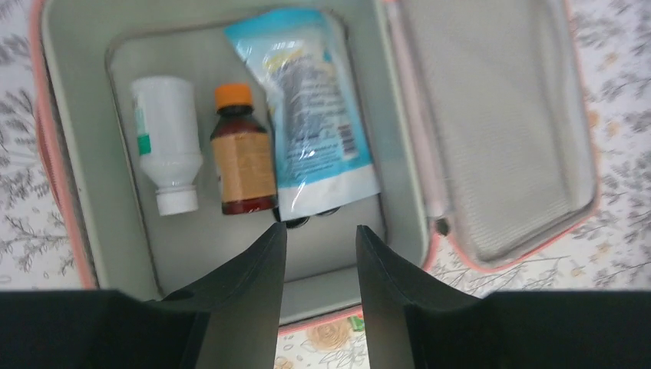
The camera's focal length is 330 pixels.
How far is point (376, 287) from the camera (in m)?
0.087
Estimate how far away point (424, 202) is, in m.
0.233
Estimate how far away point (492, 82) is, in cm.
26.8
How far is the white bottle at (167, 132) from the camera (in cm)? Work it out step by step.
Actual span ~ 10.0 cm
Edges: (160, 76), (178, 213)
Span in the image = sqrt((178 - 160)**2 + (213 - 76)**2) = 138 px
Depth = focal length * actual span / span in the image = 330 * 10.0 / 138 = 23.9 cm
